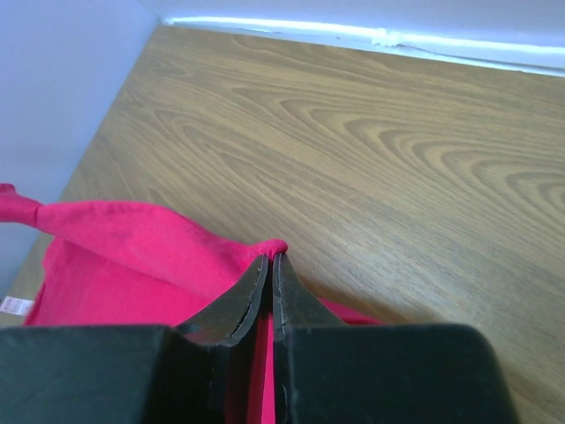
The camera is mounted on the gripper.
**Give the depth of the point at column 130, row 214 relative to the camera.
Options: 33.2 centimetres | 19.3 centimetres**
33.2 centimetres

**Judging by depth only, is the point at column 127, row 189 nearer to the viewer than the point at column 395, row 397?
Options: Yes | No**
No

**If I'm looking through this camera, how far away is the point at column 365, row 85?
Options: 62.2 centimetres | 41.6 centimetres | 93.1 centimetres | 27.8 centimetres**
27.8 centimetres

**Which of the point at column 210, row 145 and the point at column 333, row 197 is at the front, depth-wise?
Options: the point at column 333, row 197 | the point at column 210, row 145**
the point at column 333, row 197

